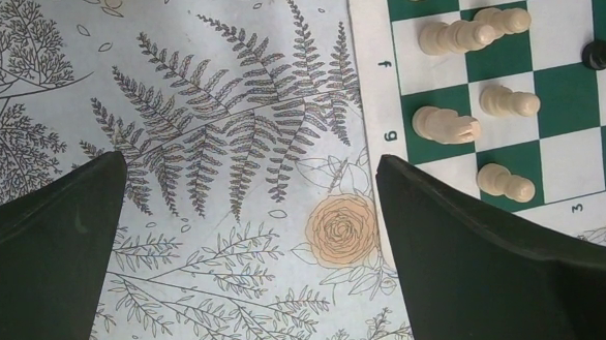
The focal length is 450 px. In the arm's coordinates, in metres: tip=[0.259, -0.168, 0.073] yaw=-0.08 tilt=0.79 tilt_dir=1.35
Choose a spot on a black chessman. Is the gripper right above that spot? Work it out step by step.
Black chessman: at (600, 56)
Where the gripper would land: (235, 134)
Error right in the picture ≈ 0.187 m
Error up in the picture ≈ 0.039 m
Picture right, in the arm's axes = (cos(yaw), sin(yaw)) = (cos(-0.08), sin(-0.08)) = (0.997, -0.080)
Picture up, in the arm's axes = (-sin(yaw), cos(yaw)) = (0.080, 0.997)
Move = error right · picture right + error up · picture up = 0.187 · (0.997, -0.080) + 0.039 · (0.080, 0.997) = (0.190, 0.024) m
New position = tip + move = (0.259, -0.168) + (0.190, 0.024) = (0.449, -0.144) m
Length of the move = √(0.190² + 0.024²) = 0.192 m
Lined up (within 0.02 m)? 0.192 ≥ 0.02, so no
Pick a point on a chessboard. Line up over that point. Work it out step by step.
Chessboard: at (603, 150)
Where the gripper would land: (235, 134)
Error right in the picture ≈ 0.202 m
Error up in the picture ≈ -0.012 m
Picture right, in the arm's axes = (cos(yaw), sin(yaw)) = (cos(-0.08), sin(-0.08)) = (0.997, -0.080)
Picture up, in the arm's axes = (-sin(yaw), cos(yaw)) = (0.080, 0.997)
Move = error right · picture right + error up · picture up = 0.202 · (0.997, -0.080) + (-0.012) · (0.080, 0.997) = (0.200, -0.028) m
New position = tip + move = (0.259, -0.168) + (0.200, -0.028) = (0.459, -0.196) m
Length of the move = √(0.200² + (-0.028)²) = 0.202 m
Already lined up (within 0.02 m)? 0.202 ≥ 0.02, so no
